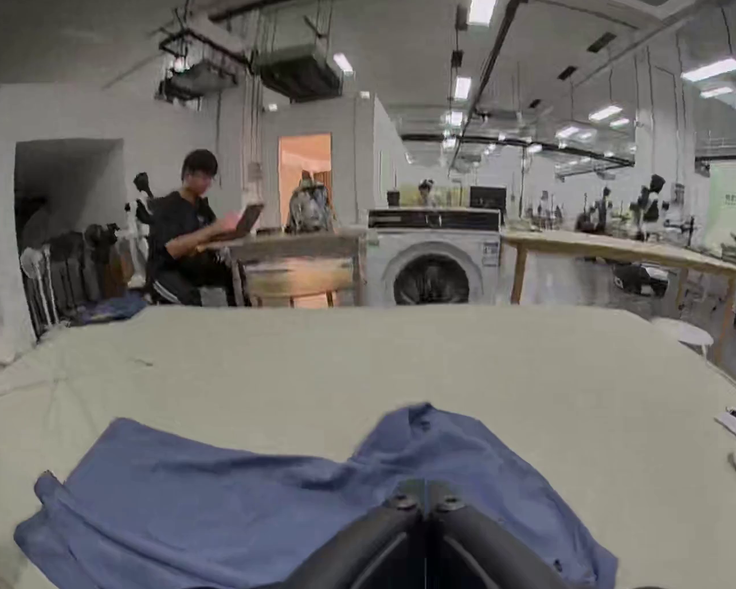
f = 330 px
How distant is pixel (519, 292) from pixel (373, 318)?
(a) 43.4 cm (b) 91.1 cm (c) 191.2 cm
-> (b)
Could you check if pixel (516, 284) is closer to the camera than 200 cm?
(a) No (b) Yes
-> (b)
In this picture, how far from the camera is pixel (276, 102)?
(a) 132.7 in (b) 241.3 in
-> (b)
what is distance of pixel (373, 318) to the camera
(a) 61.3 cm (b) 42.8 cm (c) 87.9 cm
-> (c)
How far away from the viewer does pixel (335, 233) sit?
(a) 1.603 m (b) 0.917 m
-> (a)
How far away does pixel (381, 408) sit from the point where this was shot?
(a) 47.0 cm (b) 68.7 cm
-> (a)
